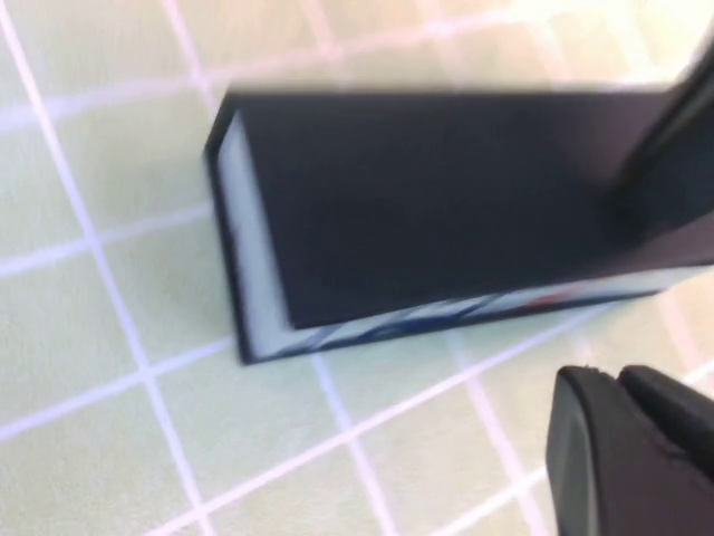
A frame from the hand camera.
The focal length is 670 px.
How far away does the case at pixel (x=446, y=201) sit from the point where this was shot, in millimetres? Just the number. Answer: 179
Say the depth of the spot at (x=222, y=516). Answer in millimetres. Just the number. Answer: 183
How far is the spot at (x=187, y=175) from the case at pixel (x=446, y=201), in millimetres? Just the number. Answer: 79
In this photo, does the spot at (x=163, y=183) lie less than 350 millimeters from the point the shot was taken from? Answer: yep
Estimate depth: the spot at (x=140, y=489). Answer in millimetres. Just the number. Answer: 178
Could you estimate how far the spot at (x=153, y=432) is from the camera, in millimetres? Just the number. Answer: 183
